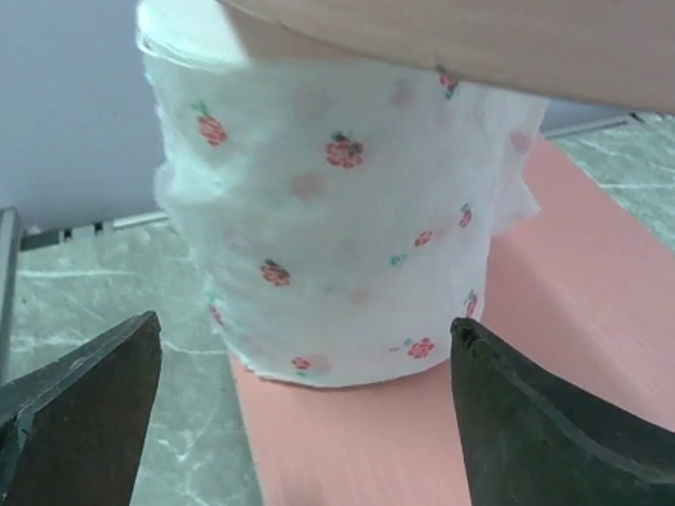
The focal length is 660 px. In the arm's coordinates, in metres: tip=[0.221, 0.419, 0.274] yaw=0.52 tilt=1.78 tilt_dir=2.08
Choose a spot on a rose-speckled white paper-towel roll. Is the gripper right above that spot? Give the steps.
Rose-speckled white paper-towel roll: at (339, 183)
Spot straight below the gripper: (318, 500)
Offset right in the image: about 0.010 m
Offset up in the image: about 0.035 m
Image right, in the arm's axes = (cos(yaw), sin(yaw)) = (cos(0.52), sin(0.52)) = (0.868, 0.497)
Image up, in the arm's axes = (-sin(yaw), cos(yaw)) = (-0.497, 0.868)
Move = offset right * image right + offset up * image up = 0.010 * (0.868, 0.497) + 0.035 * (-0.497, 0.868) = (-0.009, 0.035) m
Goal = tip + move = (0.221, 0.419) + (-0.009, 0.035) = (0.212, 0.454) m
Length of the move = sqrt((-0.009)^2 + 0.035^2) = 0.036 m
Lined up (within 0.02 m)? 0.036 >= 0.02, so no
